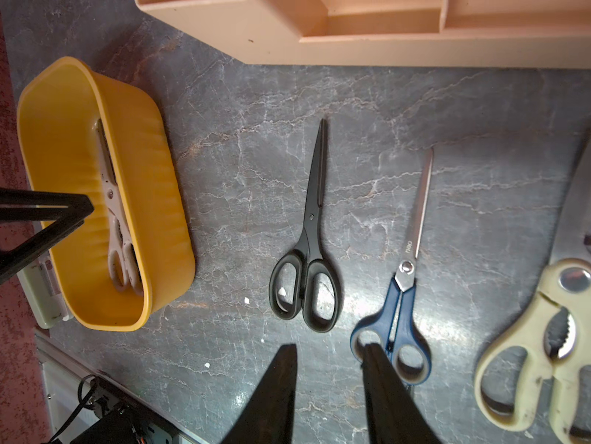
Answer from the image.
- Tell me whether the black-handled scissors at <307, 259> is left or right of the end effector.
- Left.
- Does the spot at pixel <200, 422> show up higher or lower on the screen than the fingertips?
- Lower.
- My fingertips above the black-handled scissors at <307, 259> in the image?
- No.
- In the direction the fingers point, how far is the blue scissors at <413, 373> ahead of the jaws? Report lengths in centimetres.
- 7.0 centimetres.
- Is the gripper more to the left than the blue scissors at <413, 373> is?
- Yes.
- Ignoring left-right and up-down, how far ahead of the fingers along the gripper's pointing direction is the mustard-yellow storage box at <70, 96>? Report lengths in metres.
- 0.232 metres.
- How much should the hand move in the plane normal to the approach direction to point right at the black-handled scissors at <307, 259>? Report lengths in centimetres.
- 1.9 centimetres to the left; 4.5 centimetres down.
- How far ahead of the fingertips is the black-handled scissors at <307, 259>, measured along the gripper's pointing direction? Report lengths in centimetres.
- 12.5 centimetres.
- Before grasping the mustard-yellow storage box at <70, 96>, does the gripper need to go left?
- Yes.
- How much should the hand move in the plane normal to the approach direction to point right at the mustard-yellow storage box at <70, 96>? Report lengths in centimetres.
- 28.0 centimetres to the left; 7.8 centimetres up.
